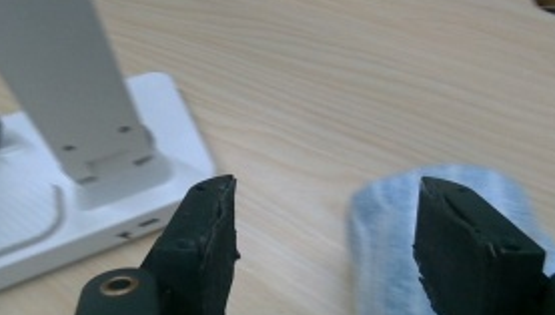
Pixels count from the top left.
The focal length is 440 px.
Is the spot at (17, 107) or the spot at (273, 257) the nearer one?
spot at (273, 257)

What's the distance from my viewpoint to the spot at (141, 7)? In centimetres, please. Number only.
38.5

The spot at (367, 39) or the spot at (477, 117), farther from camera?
spot at (367, 39)

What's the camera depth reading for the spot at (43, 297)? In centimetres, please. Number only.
19.4

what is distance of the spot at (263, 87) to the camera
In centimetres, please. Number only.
29.2

